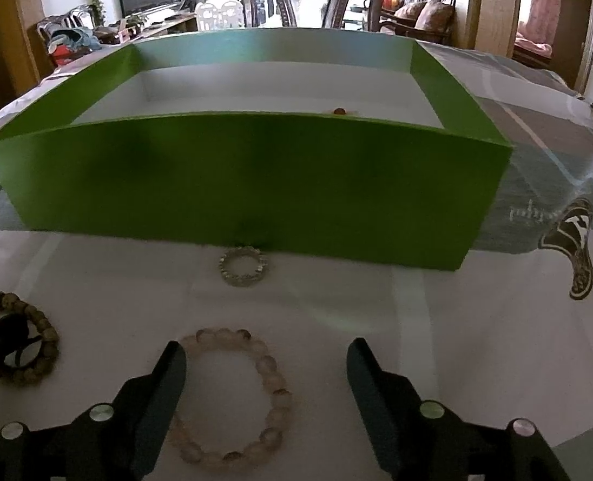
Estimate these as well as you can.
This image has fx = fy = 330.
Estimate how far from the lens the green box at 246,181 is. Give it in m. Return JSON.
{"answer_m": 0.132}
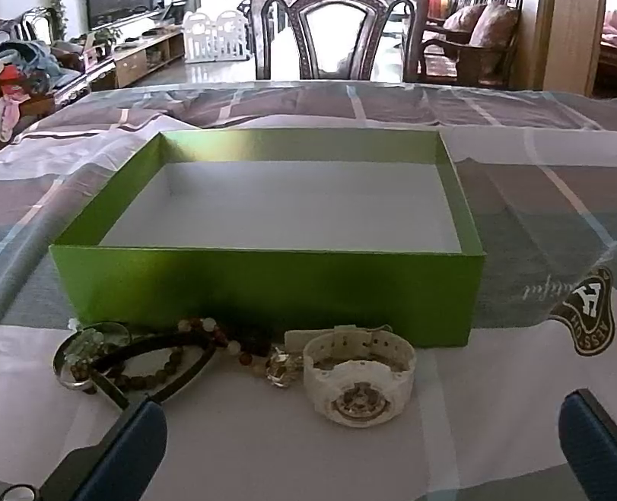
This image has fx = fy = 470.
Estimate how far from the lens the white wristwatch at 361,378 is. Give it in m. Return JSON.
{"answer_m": 0.226}
